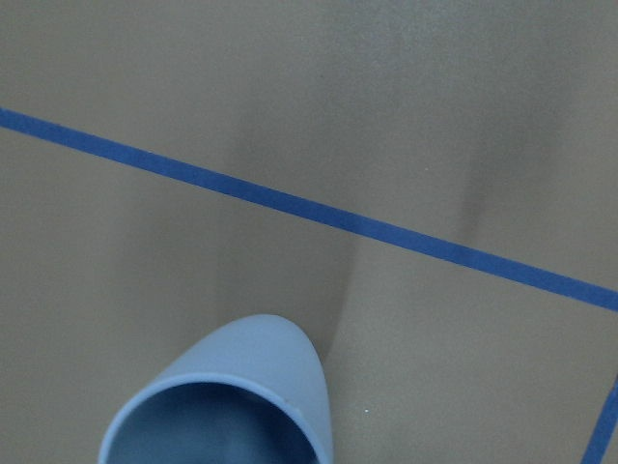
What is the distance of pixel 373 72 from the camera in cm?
22.5

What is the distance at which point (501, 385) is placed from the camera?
0.786 feet

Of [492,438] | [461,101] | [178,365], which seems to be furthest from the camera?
[492,438]

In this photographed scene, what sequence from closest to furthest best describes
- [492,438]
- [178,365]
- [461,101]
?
[178,365] < [461,101] < [492,438]

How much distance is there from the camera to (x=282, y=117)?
23.1cm

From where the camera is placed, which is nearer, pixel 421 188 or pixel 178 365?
pixel 178 365

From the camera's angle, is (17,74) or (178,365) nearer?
(178,365)

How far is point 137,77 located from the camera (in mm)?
234

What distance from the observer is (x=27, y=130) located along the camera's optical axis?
242 millimetres

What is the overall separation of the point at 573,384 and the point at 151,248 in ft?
0.783

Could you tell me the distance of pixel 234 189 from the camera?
0.237m

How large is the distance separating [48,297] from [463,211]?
23.4 cm

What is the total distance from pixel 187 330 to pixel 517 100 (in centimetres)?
21.1

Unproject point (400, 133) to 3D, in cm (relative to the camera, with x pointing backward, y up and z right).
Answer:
(-22.8, 4.9, 4.6)

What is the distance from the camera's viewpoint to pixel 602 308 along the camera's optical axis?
0.757 feet

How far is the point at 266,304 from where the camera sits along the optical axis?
0.244 meters

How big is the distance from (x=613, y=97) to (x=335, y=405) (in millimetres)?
214

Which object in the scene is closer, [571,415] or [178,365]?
[178,365]

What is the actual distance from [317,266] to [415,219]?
0.188 ft

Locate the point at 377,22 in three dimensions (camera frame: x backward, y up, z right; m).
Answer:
(-0.222, 0.104, 0.034)

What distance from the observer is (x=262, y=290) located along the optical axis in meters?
0.243

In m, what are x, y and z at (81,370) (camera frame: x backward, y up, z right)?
(-0.257, -0.081, -0.132)

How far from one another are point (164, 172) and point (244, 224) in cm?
5.1
